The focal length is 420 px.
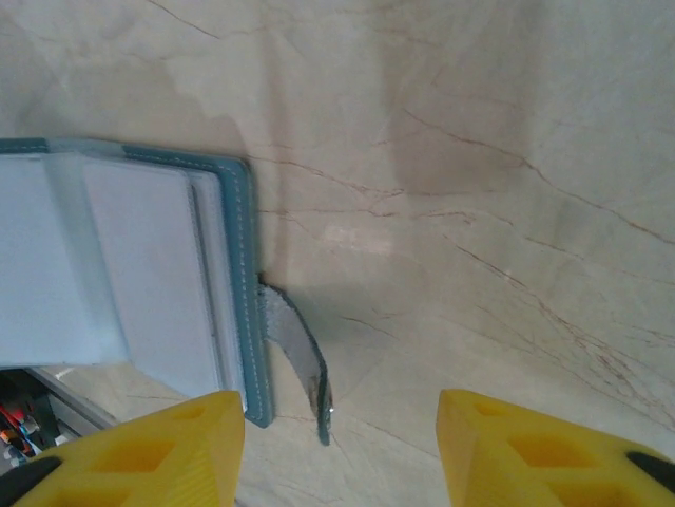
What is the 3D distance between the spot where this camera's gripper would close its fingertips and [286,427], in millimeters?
78

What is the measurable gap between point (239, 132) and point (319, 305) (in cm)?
5.7

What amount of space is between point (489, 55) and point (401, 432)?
4.24 inches

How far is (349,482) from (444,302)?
0.294 feet

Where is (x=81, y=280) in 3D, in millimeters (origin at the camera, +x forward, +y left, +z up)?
(170, 104, -10)

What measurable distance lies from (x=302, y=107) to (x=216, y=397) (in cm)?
7.3

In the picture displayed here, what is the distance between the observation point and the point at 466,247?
0.098m

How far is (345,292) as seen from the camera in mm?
122

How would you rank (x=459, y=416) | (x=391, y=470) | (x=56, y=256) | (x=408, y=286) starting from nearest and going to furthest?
(x=459, y=416) < (x=408, y=286) < (x=391, y=470) < (x=56, y=256)

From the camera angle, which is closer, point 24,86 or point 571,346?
point 571,346

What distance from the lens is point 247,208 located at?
124mm

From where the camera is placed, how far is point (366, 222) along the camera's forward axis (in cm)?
10.9

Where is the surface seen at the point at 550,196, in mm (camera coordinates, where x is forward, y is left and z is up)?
(85, -45, 12)

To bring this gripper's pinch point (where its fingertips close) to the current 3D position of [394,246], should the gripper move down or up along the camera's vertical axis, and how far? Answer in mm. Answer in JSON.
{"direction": "up", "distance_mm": 37}

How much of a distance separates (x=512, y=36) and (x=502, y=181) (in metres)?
0.028

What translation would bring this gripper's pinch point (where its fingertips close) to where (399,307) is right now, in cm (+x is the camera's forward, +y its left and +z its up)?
(2.1, -1.7, 2.1)

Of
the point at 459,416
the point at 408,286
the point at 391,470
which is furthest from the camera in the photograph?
the point at 391,470

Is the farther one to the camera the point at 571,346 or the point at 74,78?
the point at 74,78

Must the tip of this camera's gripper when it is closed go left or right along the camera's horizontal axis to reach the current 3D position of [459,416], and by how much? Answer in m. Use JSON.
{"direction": "right", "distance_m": 0.022}

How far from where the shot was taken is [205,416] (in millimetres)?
76

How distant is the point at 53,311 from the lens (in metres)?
0.180

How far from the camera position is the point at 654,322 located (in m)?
0.083

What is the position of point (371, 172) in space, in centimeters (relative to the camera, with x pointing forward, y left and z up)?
(10.4, -1.0, 2.1)

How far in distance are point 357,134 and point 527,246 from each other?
4.7 cm

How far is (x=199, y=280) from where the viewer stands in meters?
0.138

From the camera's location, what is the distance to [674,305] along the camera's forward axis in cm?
8.0

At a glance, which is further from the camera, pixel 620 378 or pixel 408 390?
pixel 408 390
